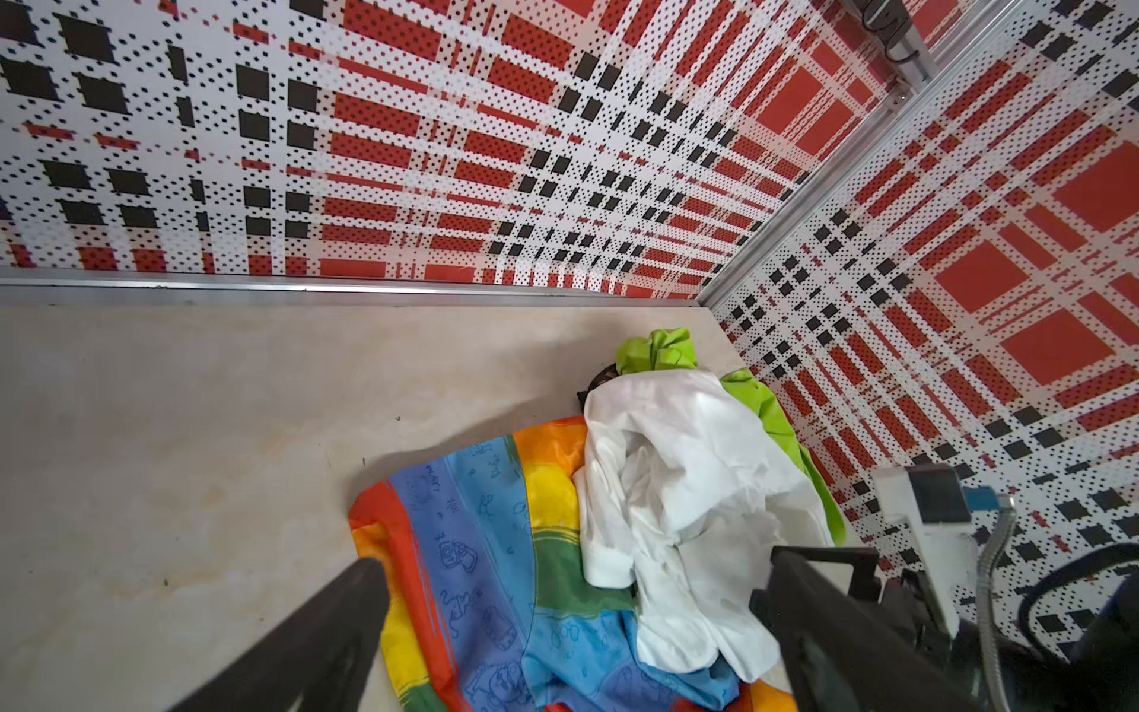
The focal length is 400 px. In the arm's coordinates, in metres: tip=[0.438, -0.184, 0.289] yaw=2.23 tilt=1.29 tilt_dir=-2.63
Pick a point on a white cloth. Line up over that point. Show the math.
White cloth: pixel (694, 493)
Where the gripper would land: below the image
Offset right in the image ≈ 0.177 m
Offset up in the image ≈ 0.122 m
Image right, in the arm's axes = (cos(yaw), sin(yaw)) = (cos(2.23), sin(2.23)) = (-0.612, 0.790)
Image up, in the arm's axes = (-sin(yaw), cos(yaw)) = (-0.790, -0.612)
Move = offset right × image right + offset up × image up = 0.177 × (-0.612, 0.790) + 0.122 × (-0.790, -0.612) = (-0.205, 0.065) m
Goal = tip + move = (0.438, -0.184) + (-0.205, 0.065) = (0.233, -0.119) m
Length of the move = √((-0.205)² + 0.065²) = 0.215 m
Lined up before the move (within 0.02 m)? 0.215 ≥ 0.02, so no
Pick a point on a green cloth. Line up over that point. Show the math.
Green cloth: pixel (662, 352)
Where the gripper would land: below the image
Offset right in the image ≈ 0.191 m
Offset up in the image ≈ 0.292 m
Image right, in the arm's axes = (cos(yaw), sin(yaw)) = (cos(2.23), sin(2.23)) = (-0.612, 0.790)
Image up, in the arm's axes = (-sin(yaw), cos(yaw)) = (-0.790, -0.612)
Move = offset right × image right + offset up × image up = 0.191 × (-0.612, 0.790) + 0.292 × (-0.790, -0.612) = (-0.348, -0.028) m
Goal = tip + move = (0.438, -0.184) + (-0.348, -0.028) = (0.090, -0.212) m
Length of the move = √((-0.348)² + (-0.028)²) = 0.349 m
Lined up before the move (within 0.02 m)? 0.349 ≥ 0.02, so no
